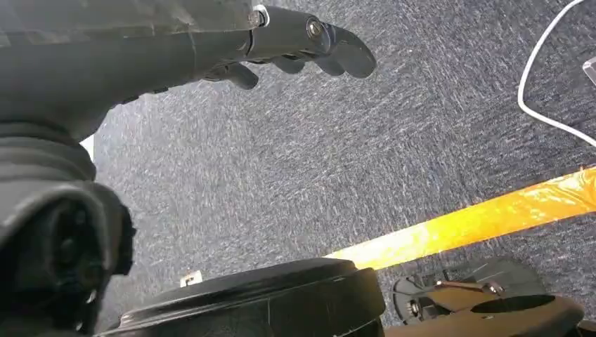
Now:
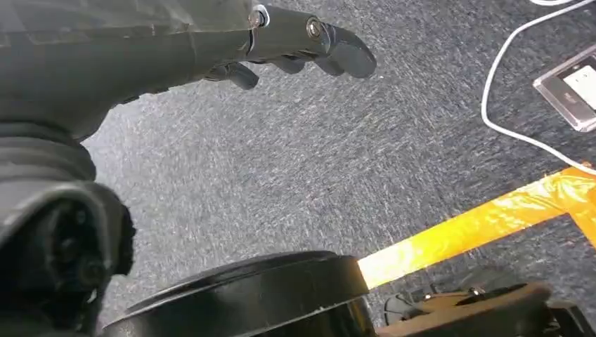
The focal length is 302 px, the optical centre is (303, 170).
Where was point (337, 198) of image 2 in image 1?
[353, 176]
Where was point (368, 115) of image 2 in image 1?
[393, 91]
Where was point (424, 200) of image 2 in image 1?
[445, 185]
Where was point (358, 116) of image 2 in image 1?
[382, 92]
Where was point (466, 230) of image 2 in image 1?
[486, 219]
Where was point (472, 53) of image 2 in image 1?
[515, 28]
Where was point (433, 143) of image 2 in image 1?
[460, 126]
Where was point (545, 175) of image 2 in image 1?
[581, 168]
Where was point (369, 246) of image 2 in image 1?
[383, 227]
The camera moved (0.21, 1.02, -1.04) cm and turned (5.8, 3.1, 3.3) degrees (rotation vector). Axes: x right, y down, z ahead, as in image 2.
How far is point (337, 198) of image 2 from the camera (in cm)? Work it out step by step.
Same point in image 1: (353, 176)
Lens distortion: small
Without the rotation = (353, 176) rotated by (-5.8, -3.1, -3.3) degrees = (338, 204)
Shift in y = 204 − 198 = 6 px, too small to triangulate
Depth ≈ 55.8 cm
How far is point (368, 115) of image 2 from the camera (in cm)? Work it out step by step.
Same point in image 1: (393, 91)
Lens distortion: small
Without the rotation = (393, 91) rotated by (-5.8, -3.1, -3.3) degrees = (370, 119)
Shift in y = 119 − 115 = 4 px, too small to triangulate
Depth ≈ 55.9 cm
